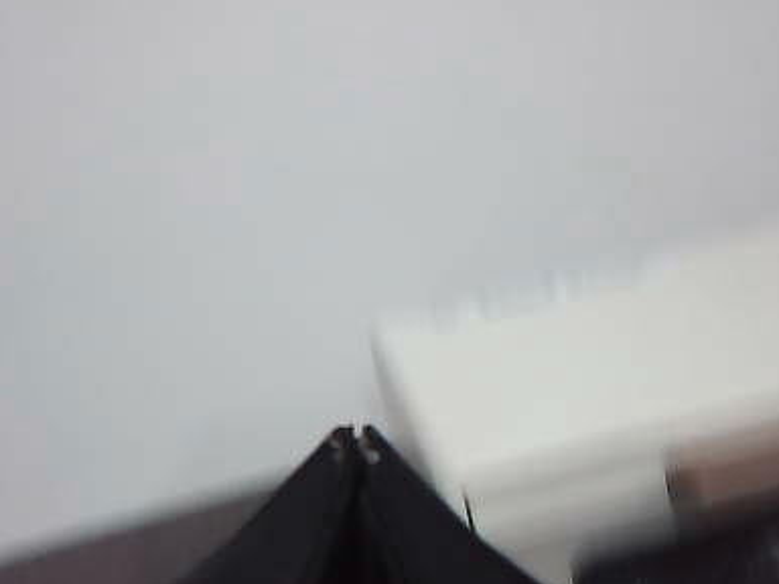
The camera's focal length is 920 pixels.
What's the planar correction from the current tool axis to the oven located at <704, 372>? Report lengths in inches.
5.6 inches to the right, 3.9 inches down

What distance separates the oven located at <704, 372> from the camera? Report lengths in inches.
approximately 14.8 inches

